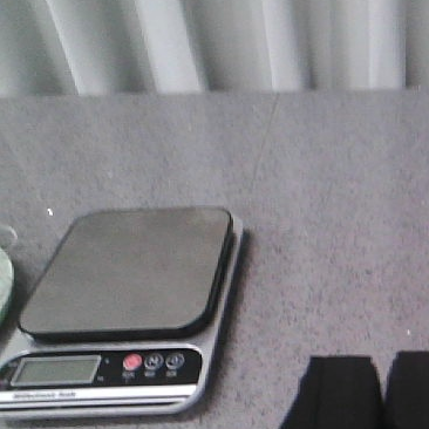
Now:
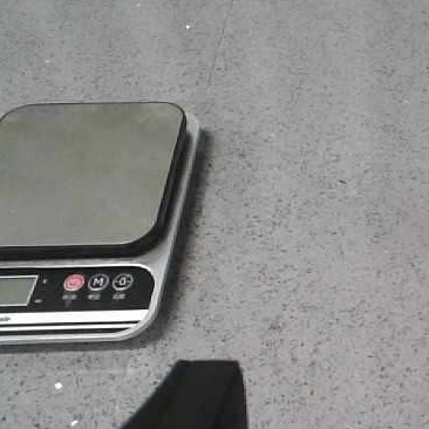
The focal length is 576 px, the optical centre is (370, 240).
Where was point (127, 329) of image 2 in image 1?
[178, 403]
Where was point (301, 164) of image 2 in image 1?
[331, 257]
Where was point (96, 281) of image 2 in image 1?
[152, 361]
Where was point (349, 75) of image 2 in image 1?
[373, 181]
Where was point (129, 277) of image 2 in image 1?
[180, 356]
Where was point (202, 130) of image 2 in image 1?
[244, 230]
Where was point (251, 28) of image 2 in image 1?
[286, 144]
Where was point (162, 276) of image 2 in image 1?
[209, 355]
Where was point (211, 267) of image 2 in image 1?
[251, 349]
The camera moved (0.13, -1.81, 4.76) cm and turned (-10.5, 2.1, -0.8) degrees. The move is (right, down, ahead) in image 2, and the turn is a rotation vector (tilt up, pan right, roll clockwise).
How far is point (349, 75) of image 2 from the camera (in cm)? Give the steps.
Match in image 1: (373, 181)
Lens distortion: small
Corrected for the turn = (373, 181) rotated by (10.5, -2.1, 0.8) degrees = (353, 71)
Shift in x = 353 - 349 = 4 px, too small to triangulate
Estimated depth: about 53.8 cm
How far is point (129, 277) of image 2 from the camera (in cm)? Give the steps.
Match in image 1: (180, 356)
Lens distortion: small
Corrected for the turn = (180, 356) rotated by (10.5, -2.1, 0.8) degrees = (159, 247)
Shift in x = 159 - 129 = 30 px
Pixels from centre = 159 - 370 = -211 px
Depth = (focal length * move right - pixels from centre * move ahead) / shift = (576 * 0.13 - (-211) * 4.76) / 30 = (74.88 - (-1004.36)) / 30 = 1079.24 / 30 = 36.0 cm
